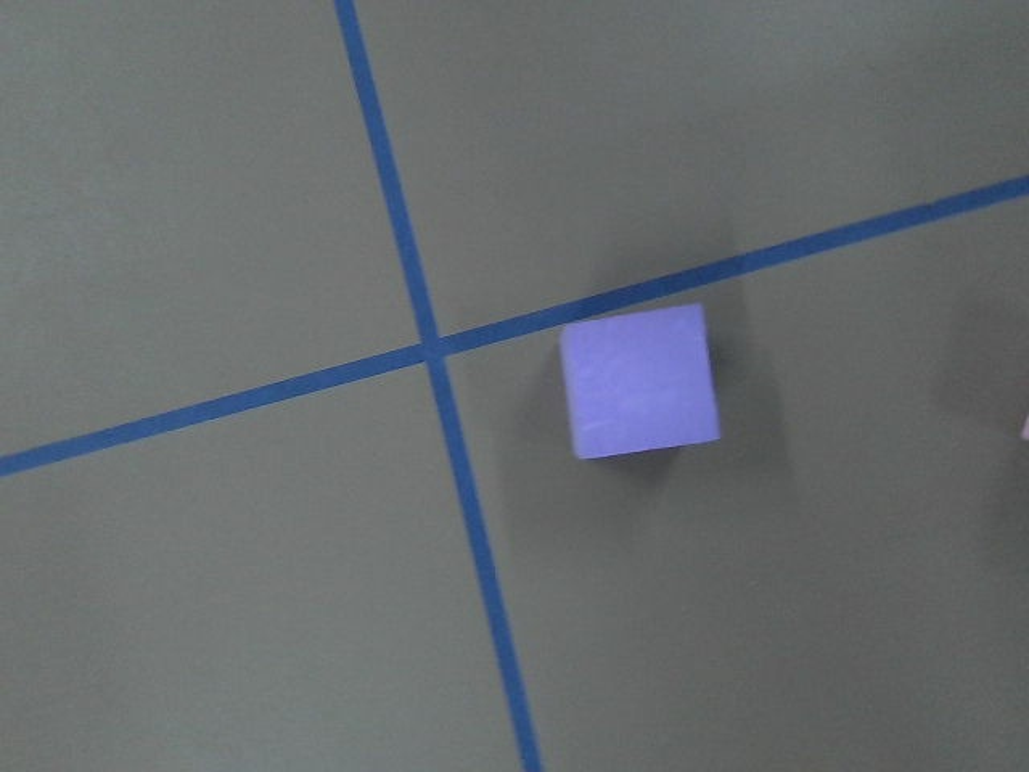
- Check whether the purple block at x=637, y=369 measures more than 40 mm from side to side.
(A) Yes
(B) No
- A
